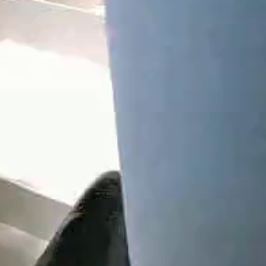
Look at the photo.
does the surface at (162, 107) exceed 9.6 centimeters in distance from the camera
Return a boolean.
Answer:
false
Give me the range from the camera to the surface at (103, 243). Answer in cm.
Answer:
7.8 centimeters
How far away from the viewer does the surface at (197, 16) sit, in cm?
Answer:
4.4 centimeters
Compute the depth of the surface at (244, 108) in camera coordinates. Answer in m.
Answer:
0.047 meters
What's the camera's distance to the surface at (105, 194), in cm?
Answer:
8.8 centimeters
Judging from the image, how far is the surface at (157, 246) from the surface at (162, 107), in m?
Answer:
0.021 meters
